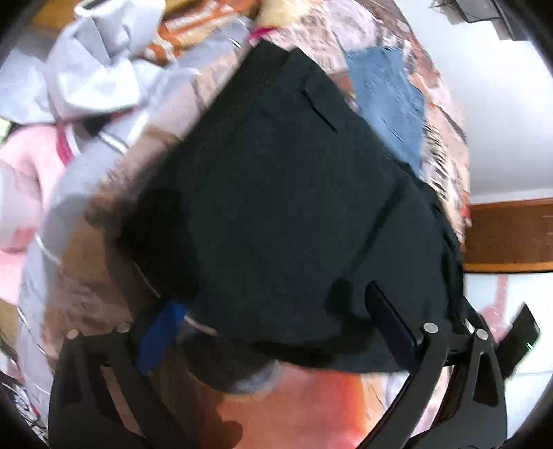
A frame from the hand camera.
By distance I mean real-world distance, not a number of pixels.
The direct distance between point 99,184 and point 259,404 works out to one hundred sixty millimetres.
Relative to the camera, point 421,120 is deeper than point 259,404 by two hundred forty-four millimetres.
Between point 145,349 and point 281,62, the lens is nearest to point 145,349.
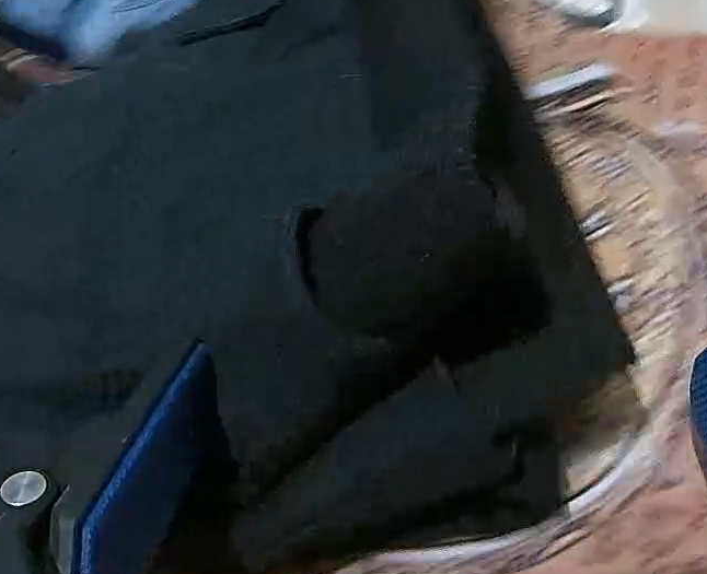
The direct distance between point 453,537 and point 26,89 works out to two hundred thirty-three millimetres.
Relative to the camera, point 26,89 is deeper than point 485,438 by one hundred thirty-one millimetres.
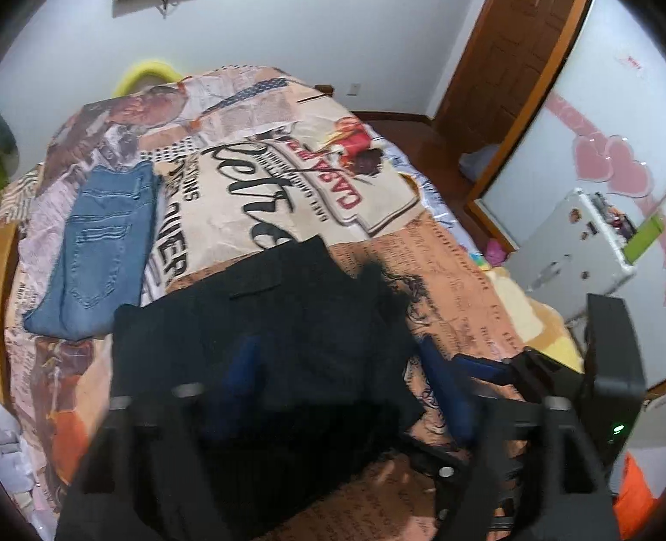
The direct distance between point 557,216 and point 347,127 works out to seven hundred ninety millimetres.
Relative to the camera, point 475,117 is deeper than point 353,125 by one thousand one hundred seven millimetres.
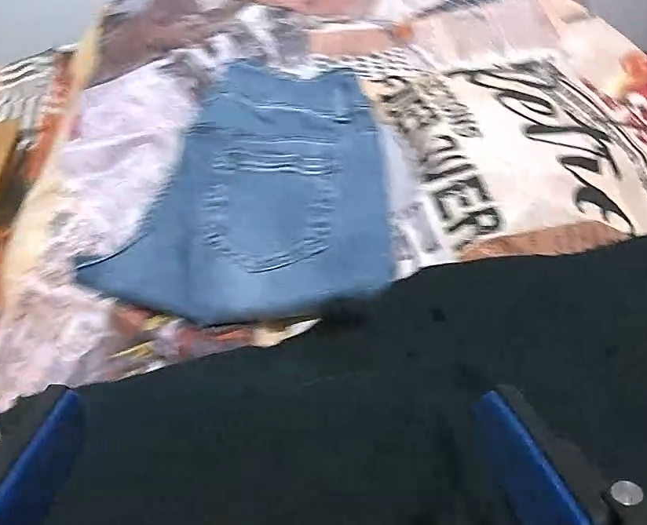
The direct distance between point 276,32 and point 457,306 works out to four hundred forty-eight millimetres.
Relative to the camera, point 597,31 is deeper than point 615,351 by three hundred three millimetres.
